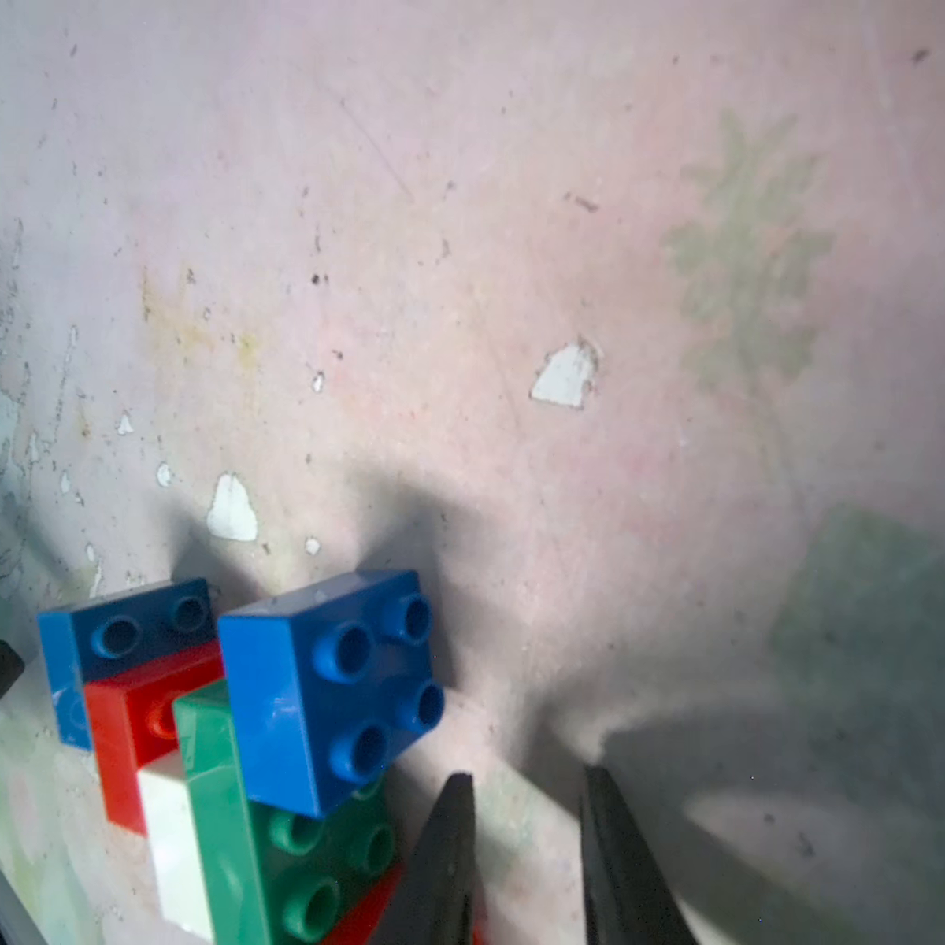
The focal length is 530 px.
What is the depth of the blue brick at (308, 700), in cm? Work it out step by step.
Real span ≈ 3.5 cm
Edge pixels: (232, 713), (432, 679)
Span in the image = √((432 - 232)² + (713 - 679)²) = 203 px
Depth = focal length · real span / span in the image = 530 · 3.5 / 203 = 9.1 cm
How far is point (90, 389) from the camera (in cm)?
17.3
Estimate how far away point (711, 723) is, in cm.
8.6
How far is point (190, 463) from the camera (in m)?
0.149
